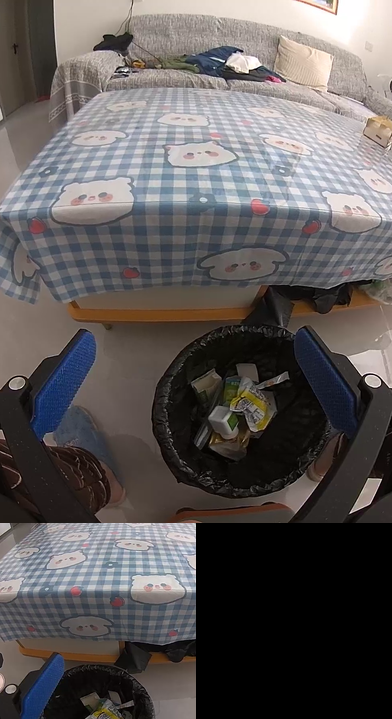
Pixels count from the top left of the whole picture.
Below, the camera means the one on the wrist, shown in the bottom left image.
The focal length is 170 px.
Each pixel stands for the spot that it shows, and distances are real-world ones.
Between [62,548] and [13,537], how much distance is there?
101.09 inches

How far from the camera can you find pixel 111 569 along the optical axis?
13.12 inches

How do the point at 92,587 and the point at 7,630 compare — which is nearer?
the point at 92,587

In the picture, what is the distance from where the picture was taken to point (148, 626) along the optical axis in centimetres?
33.9

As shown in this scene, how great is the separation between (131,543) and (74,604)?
0.784 feet

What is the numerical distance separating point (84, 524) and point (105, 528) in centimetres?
11.5

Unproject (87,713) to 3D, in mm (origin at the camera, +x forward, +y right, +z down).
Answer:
(542, -53, 338)

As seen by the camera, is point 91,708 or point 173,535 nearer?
point 173,535

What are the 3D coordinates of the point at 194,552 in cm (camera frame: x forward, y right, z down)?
(35.0, 24.4, -17.7)

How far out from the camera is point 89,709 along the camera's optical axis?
0.520 metres

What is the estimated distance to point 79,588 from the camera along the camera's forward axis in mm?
307

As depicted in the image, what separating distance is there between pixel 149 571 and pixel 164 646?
0.912ft

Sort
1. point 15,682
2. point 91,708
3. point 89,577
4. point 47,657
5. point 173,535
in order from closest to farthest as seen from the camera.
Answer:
point 89,577
point 173,535
point 91,708
point 47,657
point 15,682

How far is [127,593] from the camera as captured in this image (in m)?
0.287

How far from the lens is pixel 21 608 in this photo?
0.361 m

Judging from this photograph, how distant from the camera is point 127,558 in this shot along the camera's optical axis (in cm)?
35.6

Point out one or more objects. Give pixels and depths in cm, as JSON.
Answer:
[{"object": "counter", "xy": [128, 562], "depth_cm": 34.3}]

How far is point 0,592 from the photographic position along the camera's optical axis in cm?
34.5
